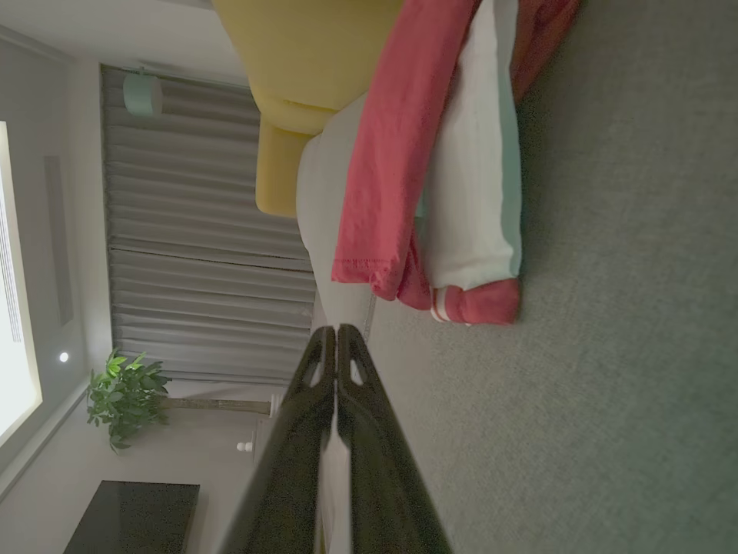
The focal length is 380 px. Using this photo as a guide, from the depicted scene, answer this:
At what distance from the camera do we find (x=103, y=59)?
112.71 inches

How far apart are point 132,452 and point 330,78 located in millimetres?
3270

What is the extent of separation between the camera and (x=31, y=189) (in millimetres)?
2638

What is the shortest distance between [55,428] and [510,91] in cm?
401.4

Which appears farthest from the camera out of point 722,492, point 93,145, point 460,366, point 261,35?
point 93,145

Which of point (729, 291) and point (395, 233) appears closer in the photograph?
point (729, 291)

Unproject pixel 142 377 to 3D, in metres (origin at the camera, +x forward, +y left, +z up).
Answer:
(3.006, 1.938, -0.855)

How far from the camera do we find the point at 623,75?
14.8 centimetres

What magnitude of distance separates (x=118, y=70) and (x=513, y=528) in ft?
13.22

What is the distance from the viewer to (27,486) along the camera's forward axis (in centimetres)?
230.9

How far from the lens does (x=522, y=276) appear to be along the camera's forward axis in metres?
0.18

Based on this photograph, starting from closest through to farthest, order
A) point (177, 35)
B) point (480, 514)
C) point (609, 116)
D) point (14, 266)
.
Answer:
point (609, 116), point (480, 514), point (177, 35), point (14, 266)

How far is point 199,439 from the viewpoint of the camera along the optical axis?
3.12 meters

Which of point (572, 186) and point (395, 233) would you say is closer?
point (572, 186)

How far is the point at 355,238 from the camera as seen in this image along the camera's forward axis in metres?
0.26

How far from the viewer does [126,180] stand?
3268 millimetres

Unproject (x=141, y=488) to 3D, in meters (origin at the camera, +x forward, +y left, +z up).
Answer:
(2.445, 1.638, -1.519)

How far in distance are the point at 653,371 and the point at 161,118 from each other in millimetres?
3867

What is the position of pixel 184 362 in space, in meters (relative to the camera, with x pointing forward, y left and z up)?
(3.845, 1.990, -0.911)

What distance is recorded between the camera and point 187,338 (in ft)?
12.42

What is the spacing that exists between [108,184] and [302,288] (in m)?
2.02

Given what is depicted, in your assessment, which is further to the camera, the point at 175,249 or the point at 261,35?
the point at 175,249

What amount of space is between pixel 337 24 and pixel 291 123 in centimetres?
156.7
